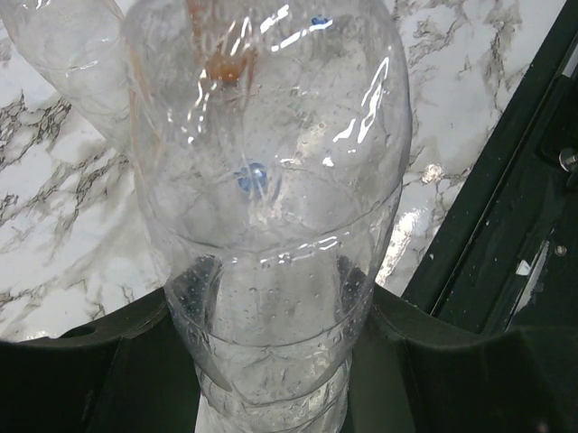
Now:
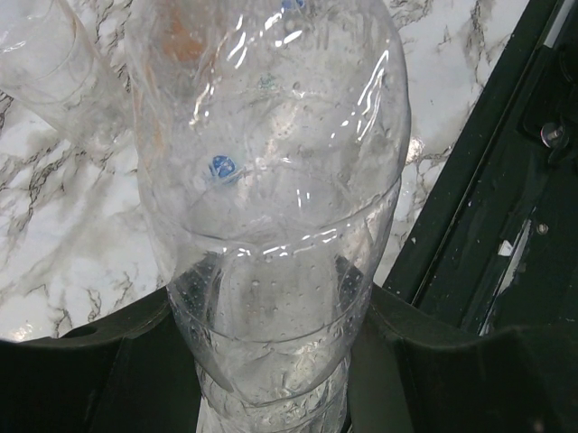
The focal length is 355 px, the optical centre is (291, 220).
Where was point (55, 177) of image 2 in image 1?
[100, 182]
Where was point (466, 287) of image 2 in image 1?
[483, 304]
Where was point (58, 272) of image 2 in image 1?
[96, 269]
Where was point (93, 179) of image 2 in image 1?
[133, 186]
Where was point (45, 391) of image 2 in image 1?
on the gripper
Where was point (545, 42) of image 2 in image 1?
[564, 72]
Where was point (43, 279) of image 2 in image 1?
[83, 274]
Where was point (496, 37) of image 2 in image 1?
[515, 66]
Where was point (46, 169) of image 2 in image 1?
[92, 174]
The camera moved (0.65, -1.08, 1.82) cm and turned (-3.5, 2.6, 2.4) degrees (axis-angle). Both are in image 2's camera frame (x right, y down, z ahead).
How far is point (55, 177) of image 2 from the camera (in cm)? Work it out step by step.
In image 1: (100, 182)
Lens distortion: small
With the camera's turn undone = (100, 182) rotated by (3.5, -2.6, -2.4) degrees = (75, 167)
Disparity in x = 75 − 55 = 20 px
Pixels from centre = 75 − 291 = -216 px
Depth = (focal length × move right − pixels from centre × move ahead) / disparity = (355 × 0.65 − (-216) × 1.82) / 20 = (230.75 − (-393.12)) / 20 = 623.87 / 20 = 31.2 cm
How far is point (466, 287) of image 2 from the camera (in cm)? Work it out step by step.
In image 1: (483, 304)
Lens distortion: small
With the camera's turn undone = (483, 304) rotated by (3.5, -2.6, -2.4) degrees = (463, 272)
Disparity in y = 272 − 287 = -15 px
Pixels from centre = 272 − 220 = 52 px
Depth = (focal length × move down − pixels from centre × move ahead) / disparity = (355 × (-1.08) − 52 × 1.82) / (-15) = (-383.4 − 94.64) / (-15) = -478.04 / (-15) = 31.9 cm
